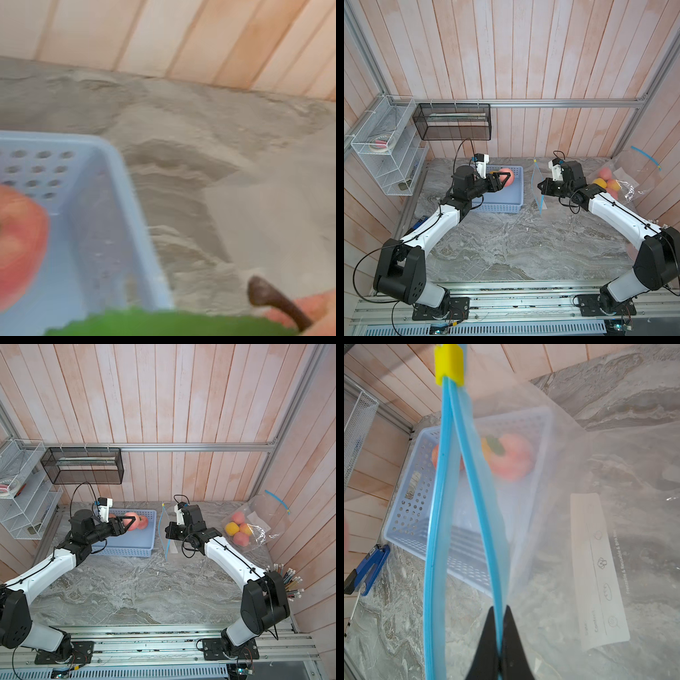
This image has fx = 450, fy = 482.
**Which is further into the scene, the surface at (136,167) or the surface at (322,126)?**
the surface at (322,126)

**Not the pixel distance, the real one: how far is the surface at (136,167) from the surface at (225,233)?**
10.6 cm

**Is the surface at (70,77) or the surface at (201,297) the nearer one?**
the surface at (201,297)

**Estimate how far from the lens the surface at (225,233) is.**
47.0 cm

**Can you tell how much farther the camera is from the surface at (300,139) than from the surface at (60,82)?**
12.5 cm

**Measure the straight-line distance from the surface at (300,139) to the surface at (70,77).**
29.8 cm

